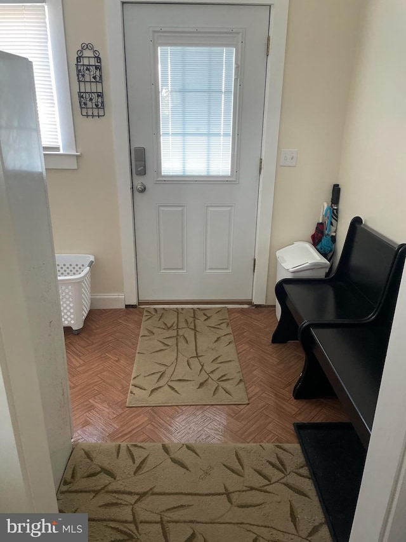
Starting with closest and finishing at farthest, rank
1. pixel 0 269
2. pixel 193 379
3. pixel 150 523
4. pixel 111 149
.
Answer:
1. pixel 0 269
2. pixel 150 523
3. pixel 193 379
4. pixel 111 149

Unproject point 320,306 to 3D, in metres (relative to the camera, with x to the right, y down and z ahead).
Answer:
(0.63, 0.19, 2.14)

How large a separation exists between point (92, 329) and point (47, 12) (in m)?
2.02

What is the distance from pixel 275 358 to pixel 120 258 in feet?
4.40

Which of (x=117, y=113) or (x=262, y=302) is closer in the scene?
(x=117, y=113)

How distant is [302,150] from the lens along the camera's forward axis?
275cm

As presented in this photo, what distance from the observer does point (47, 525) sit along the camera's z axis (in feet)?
3.87

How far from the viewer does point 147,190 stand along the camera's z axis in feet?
9.32

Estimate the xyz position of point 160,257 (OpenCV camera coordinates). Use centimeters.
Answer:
(-32, -10, 302)

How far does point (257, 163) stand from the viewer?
2.81 meters

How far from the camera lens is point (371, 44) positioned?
7.60 ft

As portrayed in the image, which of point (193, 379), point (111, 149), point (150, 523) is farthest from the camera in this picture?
point (111, 149)

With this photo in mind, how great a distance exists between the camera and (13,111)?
1.14 metres

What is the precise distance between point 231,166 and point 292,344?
130 cm

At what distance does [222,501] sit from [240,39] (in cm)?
256

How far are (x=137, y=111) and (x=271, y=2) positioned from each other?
105 cm

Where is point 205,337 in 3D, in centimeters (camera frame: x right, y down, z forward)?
(2, 45, 271)

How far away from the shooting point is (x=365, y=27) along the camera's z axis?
2396 millimetres

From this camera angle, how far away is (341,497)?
1.58 meters

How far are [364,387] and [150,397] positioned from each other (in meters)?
1.12

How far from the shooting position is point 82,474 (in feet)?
5.49

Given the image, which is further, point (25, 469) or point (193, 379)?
point (193, 379)

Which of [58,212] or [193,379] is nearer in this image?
[193,379]
